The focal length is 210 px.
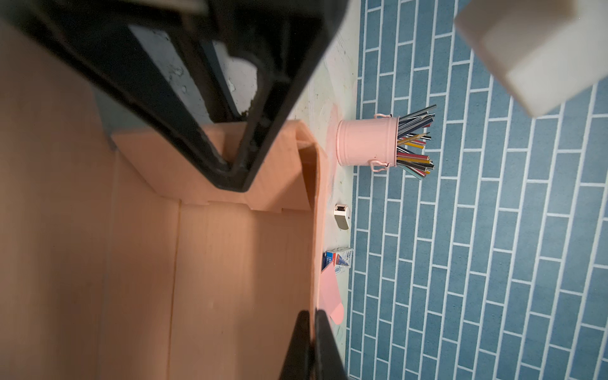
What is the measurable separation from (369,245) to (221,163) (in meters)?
0.618

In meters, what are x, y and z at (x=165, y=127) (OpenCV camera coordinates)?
(-0.044, -0.021, 0.066)

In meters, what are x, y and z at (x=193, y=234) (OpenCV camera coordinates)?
(-0.074, 0.022, 0.138)

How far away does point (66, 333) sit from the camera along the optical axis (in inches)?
3.84

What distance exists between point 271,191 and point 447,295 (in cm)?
65.3

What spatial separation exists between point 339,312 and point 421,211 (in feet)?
1.065

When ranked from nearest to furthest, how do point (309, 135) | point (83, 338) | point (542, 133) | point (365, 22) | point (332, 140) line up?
point (309, 135)
point (83, 338)
point (332, 140)
point (542, 133)
point (365, 22)

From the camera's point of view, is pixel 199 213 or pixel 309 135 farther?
pixel 199 213

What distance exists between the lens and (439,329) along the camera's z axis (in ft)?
1.927

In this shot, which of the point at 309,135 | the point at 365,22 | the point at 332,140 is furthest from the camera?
the point at 365,22

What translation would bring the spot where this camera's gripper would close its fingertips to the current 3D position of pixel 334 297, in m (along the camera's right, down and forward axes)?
(0.055, 0.145, 0.360)

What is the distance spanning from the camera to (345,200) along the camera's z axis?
55.3 cm

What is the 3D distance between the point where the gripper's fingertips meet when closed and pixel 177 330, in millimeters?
100

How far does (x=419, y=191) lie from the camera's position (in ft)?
1.878

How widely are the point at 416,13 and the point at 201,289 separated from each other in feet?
2.334

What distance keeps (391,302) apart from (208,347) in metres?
0.621

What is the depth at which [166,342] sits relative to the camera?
0.138 metres

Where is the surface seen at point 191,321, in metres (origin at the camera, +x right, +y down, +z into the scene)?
(-0.075, 0.073, 0.137)

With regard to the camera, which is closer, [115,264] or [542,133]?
[115,264]

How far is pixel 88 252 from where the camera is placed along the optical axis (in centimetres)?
10.2

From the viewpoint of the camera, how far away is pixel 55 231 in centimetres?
9.2

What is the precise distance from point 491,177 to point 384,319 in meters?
0.464

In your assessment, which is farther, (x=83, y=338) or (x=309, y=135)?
(x=83, y=338)

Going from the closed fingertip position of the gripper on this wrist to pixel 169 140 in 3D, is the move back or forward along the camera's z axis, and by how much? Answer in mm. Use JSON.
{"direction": "back", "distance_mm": 24}

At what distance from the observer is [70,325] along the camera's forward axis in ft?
0.323

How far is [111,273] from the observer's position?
11.1cm

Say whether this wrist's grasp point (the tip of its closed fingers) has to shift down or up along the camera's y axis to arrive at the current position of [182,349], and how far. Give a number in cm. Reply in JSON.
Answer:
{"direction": "down", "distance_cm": 4.1}
